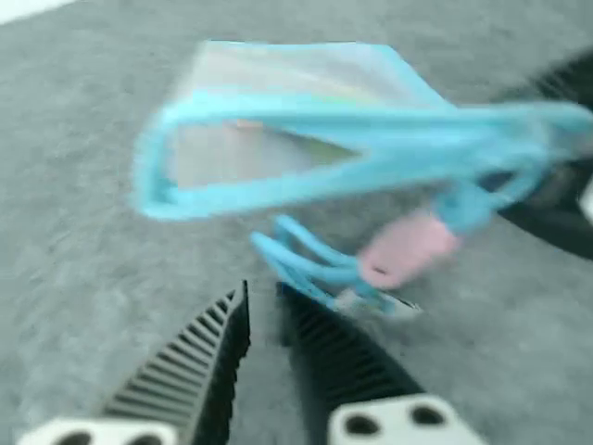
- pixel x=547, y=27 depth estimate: 27.3 centimeters
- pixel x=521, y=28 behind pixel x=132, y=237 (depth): 5.2 centimeters
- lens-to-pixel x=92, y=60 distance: 30.0 centimeters
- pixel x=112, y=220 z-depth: 23.0 centimeters
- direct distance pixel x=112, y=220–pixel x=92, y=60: 14.2 centimeters
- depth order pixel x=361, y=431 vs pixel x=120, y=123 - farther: Pixel x=120, y=123
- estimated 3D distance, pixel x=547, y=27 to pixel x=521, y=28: 1.6 centimeters
